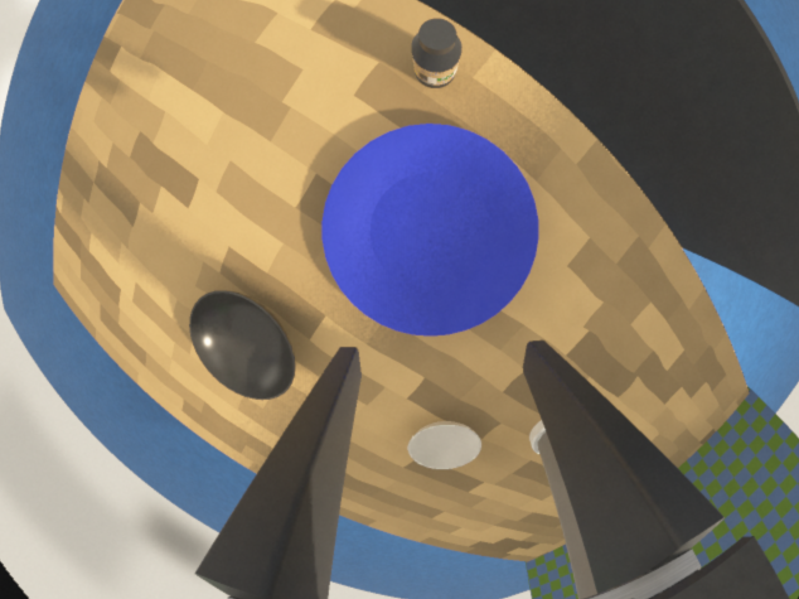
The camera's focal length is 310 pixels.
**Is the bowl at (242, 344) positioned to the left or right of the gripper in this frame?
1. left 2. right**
1.

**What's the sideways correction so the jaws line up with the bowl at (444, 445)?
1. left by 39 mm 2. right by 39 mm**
2.

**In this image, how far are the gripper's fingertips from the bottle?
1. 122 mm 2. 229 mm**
2.

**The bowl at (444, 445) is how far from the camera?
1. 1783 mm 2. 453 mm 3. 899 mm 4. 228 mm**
2.

